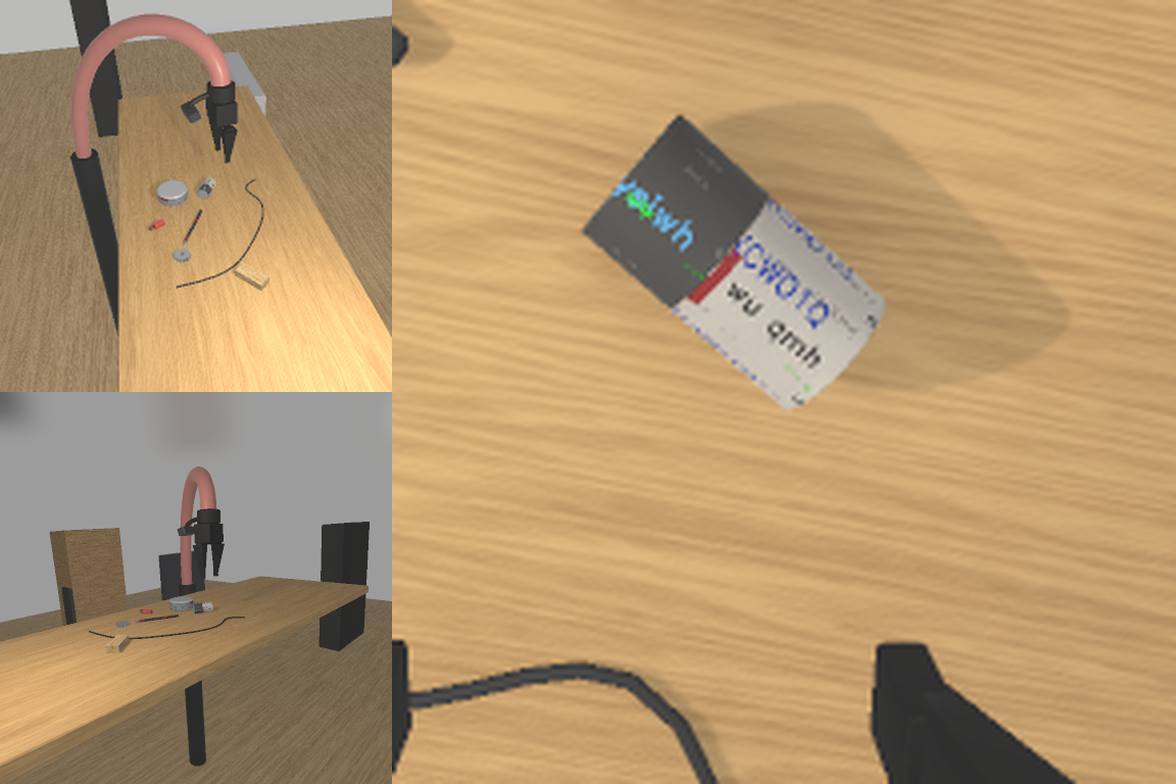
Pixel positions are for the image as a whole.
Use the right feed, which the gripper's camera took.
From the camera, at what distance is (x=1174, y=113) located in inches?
10.11

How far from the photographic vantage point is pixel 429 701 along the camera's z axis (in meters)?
0.27

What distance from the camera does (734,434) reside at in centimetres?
26.6

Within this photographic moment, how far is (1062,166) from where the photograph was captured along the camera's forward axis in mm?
257
